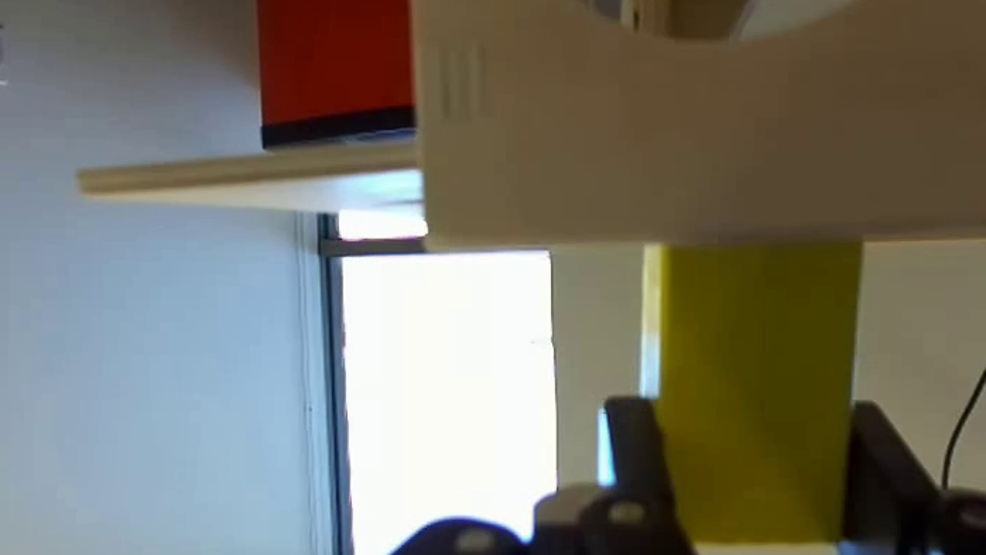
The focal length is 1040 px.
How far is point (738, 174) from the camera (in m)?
0.119
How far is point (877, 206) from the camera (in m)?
0.116
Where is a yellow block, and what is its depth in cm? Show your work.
Pixel: (749, 305)
Edge pixels: (646, 387), (851, 395)
Span in the image = √((851 − 646)² + (395 − 387)²) = 205 px
Physical span ≈ 3.0 cm
Depth = focal length × physical span / span in the image = 1040 × 3.0 / 205 = 15.2 cm
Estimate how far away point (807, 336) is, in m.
0.152
